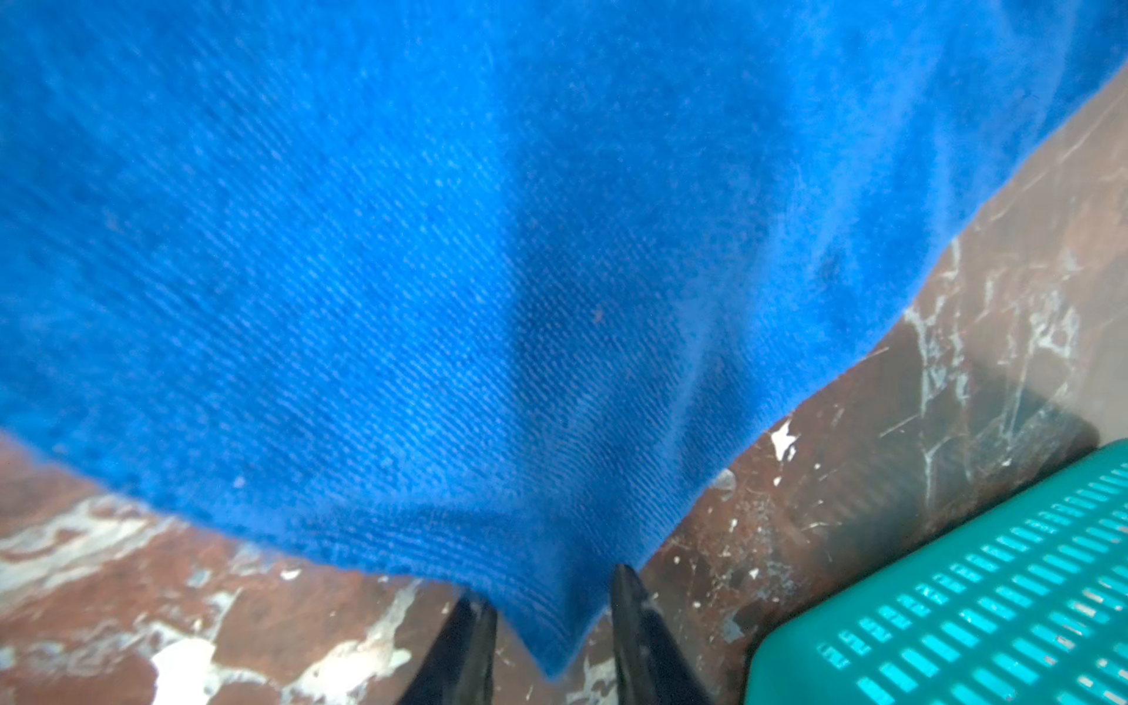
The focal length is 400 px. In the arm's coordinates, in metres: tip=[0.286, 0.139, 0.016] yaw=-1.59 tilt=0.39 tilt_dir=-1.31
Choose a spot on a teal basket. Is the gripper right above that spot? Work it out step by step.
Teal basket: pixel (993, 620)
Where the gripper would land: (544, 582)
Offset right in the image ~ 0.159 m
Offset up in the image ~ -0.053 m
Image right, in the arm's axes = (cos(yaw), sin(yaw)) = (cos(-1.59), sin(-1.59)) = (-0.019, -1.000)
Image up, in the arm's axes = (-sin(yaw), cos(yaw)) = (1.000, -0.019)
Move = offset right * image right + offset up * image up = 0.159 * (-0.019, -1.000) + (-0.053) * (1.000, -0.019) = (-0.056, -0.158) m
Goal = tip + move = (0.286, 0.139) + (-0.056, -0.158) = (0.230, -0.019) m
Distance to move = sqrt((-0.056)**2 + (-0.158)**2) = 0.168 m
Lined up (within 0.02 m)? 0.168 >= 0.02, so no
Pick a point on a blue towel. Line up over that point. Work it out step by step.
Blue towel: pixel (432, 270)
Where the gripper would land: (544, 582)
Offset right in the image ~ -0.018 m
Offset up in the image ~ 0.069 m
Image right, in the arm's axes = (cos(yaw), sin(yaw)) = (cos(-1.59), sin(-1.59)) = (-0.019, -1.000)
Image up, in the arm's axes = (-sin(yaw), cos(yaw)) = (1.000, -0.019)
Move = offset right * image right + offset up * image up = -0.018 * (-0.019, -1.000) + 0.069 * (1.000, -0.019) = (0.069, 0.017) m
Goal = tip + move = (0.286, 0.139) + (0.069, 0.017) = (0.355, 0.156) m
Distance to move = sqrt(0.069**2 + 0.017**2) = 0.071 m
Lined up to begin with (within 0.02 m)? 0.071 >= 0.02, so no
